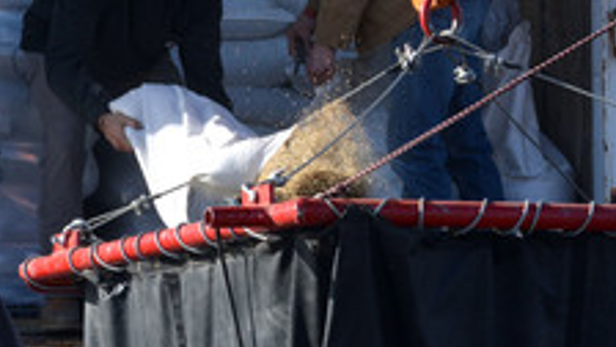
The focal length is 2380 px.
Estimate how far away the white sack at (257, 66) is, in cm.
707.4
